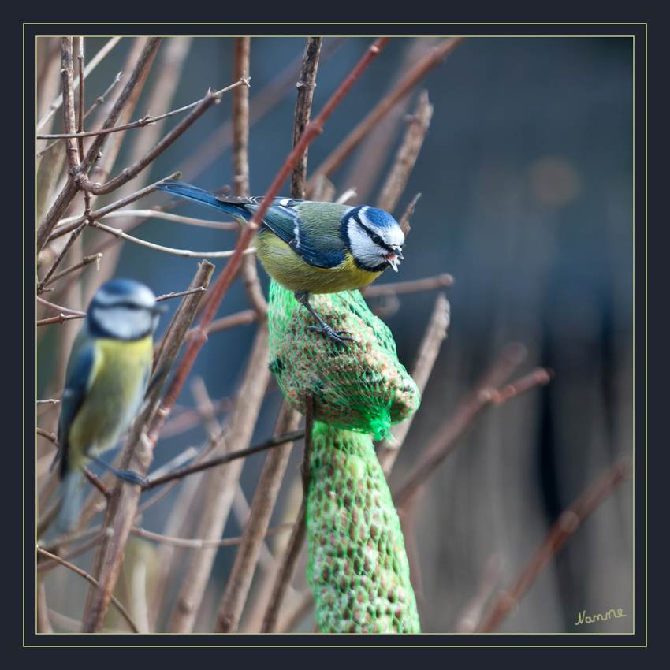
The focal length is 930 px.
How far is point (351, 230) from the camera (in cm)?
62.7
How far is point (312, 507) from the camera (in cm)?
57.3
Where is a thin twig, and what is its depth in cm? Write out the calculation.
Pixel: (250, 232)
Endpoints: (149, 437), (385, 37)
Size in pixels = √((385 - 149)² + (437 - 37)²) = 464 px
Real size ≈ 21.0 cm
Distance = focal length · real size / size in pixels = 930 · 21.0 / 464 = 42.1 cm
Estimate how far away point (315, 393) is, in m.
0.555
